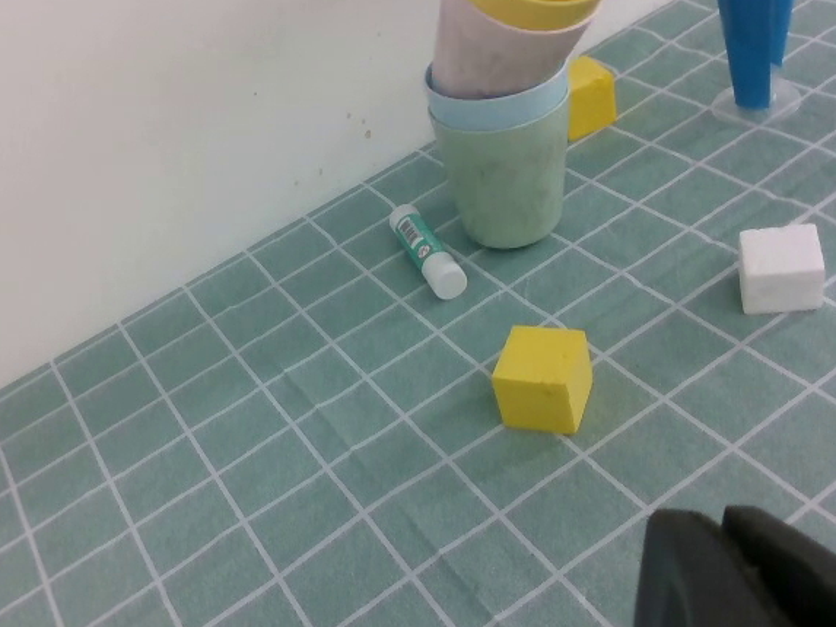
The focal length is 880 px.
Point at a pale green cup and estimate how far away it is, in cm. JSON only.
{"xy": [504, 172], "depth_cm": 47.4}
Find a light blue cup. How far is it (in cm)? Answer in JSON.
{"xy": [517, 110], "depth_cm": 44.9}
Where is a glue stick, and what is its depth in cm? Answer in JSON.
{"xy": [445, 277], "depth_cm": 49.9}
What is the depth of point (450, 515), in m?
0.399
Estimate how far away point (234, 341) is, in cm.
53.5
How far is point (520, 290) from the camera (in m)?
0.496
